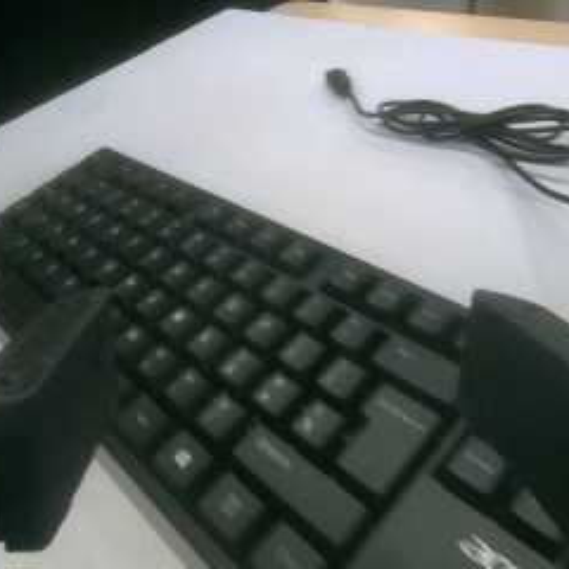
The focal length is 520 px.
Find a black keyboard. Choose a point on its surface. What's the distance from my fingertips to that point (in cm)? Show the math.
Where the fingertips would meet: pixel (281, 314), depth ≈ 11.2 cm
Black keyboard: pixel (292, 444), depth ≈ 17.4 cm
Forward = object depth - fingertip depth = 17.4 - 11.2 = 6.2 cm
Right of the fingertips ≈ 0.9 cm
Down from the fingertips ≈ 4.7 cm
Total distance = sqrt(forward^2 + right^2 + down^2) = sqrt(6.2^2 + 0.9^2 + 4.7^2) = 7.8 cm
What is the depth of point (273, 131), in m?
0.36
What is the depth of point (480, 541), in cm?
14.0
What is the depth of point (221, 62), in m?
0.48
